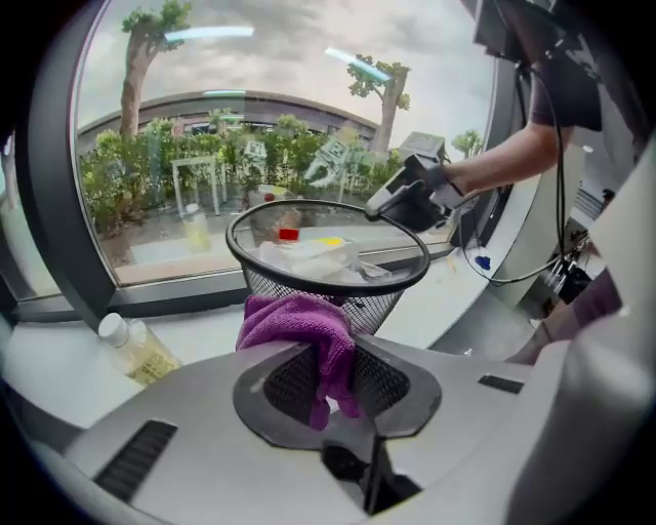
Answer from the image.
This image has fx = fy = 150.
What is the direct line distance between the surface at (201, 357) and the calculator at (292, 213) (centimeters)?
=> No calculator visible
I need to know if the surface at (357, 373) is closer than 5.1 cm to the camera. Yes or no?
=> No
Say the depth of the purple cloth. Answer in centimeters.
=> 9
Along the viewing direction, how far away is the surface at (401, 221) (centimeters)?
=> 26
